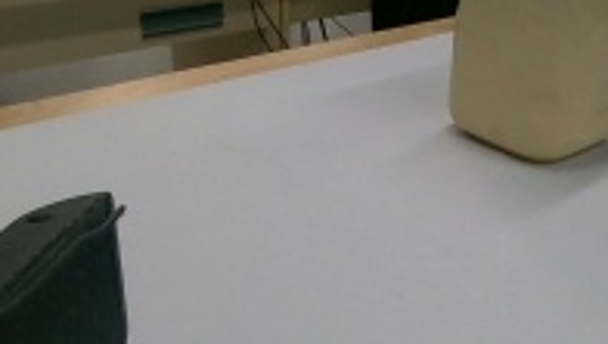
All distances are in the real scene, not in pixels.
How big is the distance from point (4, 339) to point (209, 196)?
25.1 cm

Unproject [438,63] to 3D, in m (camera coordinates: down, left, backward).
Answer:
(-0.084, -0.105, -0.514)

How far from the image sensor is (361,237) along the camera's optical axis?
0.938 ft

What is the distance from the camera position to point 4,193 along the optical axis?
31.8 cm

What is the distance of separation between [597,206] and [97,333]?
0.28 m

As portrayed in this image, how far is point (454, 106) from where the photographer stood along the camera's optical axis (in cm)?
37.6

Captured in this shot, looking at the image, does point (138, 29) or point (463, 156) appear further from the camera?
point (138, 29)

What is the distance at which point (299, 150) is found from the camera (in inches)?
14.35

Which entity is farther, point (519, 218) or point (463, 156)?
point (463, 156)

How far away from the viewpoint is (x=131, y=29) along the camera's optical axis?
150.5 centimetres

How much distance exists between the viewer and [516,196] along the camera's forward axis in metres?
0.32

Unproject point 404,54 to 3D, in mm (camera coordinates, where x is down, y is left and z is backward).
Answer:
(-94, -82, -535)

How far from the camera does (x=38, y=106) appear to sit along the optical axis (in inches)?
18.73

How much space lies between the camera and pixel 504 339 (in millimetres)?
226

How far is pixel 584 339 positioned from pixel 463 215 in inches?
3.54

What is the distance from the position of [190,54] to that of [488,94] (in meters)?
1.57

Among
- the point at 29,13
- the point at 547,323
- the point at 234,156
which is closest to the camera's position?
the point at 547,323

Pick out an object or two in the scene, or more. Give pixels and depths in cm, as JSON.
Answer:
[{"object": "cream square cup", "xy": [547, 41], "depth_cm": 31.9}]
